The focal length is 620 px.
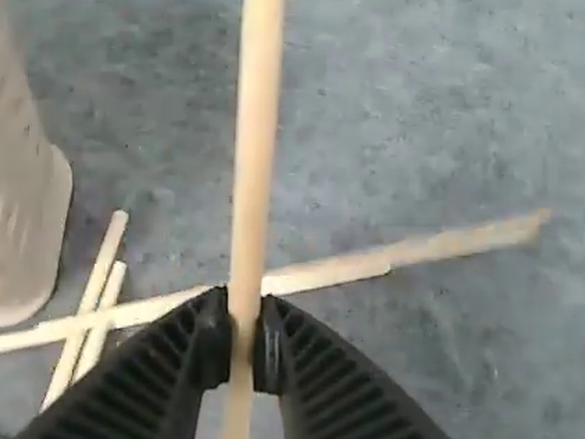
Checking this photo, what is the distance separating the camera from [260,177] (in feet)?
0.398

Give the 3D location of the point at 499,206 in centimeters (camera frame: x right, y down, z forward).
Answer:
(8.9, -0.6, 27.1)

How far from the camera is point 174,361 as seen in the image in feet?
0.356

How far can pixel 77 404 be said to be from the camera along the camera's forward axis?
0.302 feet

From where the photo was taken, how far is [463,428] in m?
0.237

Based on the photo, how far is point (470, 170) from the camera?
0.903 ft

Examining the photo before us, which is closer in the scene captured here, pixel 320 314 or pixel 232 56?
pixel 320 314

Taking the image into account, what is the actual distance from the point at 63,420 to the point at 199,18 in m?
0.225

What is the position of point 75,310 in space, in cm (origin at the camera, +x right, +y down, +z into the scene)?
(-8.0, 3.3, 23.1)

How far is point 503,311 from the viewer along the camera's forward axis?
0.836 ft

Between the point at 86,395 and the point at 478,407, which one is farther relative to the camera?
the point at 478,407

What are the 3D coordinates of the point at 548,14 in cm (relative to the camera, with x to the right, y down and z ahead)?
(12.7, -10.2, 31.3)

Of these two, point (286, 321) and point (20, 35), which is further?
point (20, 35)

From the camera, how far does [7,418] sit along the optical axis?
0.217 metres

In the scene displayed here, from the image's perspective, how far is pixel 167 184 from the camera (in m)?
0.252

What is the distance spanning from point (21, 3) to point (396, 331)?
0.210 meters

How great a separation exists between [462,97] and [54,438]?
0.806ft

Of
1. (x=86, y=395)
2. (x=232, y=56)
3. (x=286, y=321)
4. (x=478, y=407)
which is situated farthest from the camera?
(x=232, y=56)

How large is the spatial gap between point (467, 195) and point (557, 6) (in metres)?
0.122

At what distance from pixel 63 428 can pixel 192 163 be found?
0.579ft

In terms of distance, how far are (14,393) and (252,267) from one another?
5.51 inches

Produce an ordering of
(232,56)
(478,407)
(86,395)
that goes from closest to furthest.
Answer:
(86,395)
(478,407)
(232,56)

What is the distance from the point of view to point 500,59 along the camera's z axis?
0.981 feet
